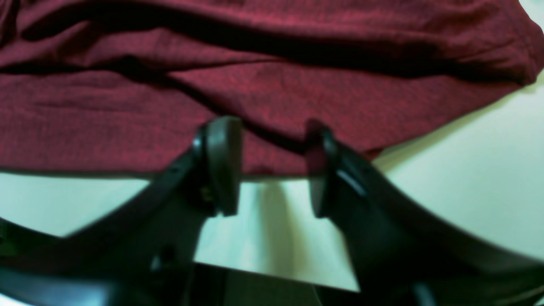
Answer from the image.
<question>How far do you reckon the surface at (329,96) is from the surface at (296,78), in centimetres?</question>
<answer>2.4</answer>
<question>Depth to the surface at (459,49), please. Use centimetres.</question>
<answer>14.3</answer>
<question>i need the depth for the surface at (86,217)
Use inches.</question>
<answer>5.4</answer>
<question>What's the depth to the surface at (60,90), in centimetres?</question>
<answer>14.9</answer>
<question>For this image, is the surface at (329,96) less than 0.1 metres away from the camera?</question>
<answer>Nope</answer>
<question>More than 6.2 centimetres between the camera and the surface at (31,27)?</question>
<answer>Yep</answer>
